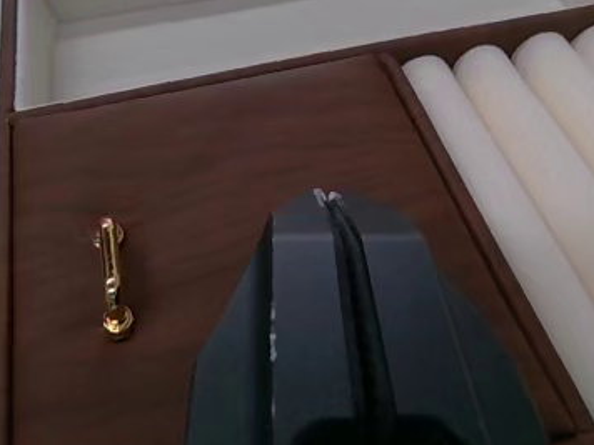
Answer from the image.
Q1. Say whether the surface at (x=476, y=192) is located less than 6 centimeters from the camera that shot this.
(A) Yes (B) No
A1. B

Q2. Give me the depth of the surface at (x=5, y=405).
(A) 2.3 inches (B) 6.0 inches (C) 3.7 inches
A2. C

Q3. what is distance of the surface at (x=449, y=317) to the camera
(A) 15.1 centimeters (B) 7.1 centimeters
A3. B

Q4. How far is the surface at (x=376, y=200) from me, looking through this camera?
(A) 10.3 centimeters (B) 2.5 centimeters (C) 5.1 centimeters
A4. A

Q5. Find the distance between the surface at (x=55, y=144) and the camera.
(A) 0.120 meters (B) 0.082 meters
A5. A

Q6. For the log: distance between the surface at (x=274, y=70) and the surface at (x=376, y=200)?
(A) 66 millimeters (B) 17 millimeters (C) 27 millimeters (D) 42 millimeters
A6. D

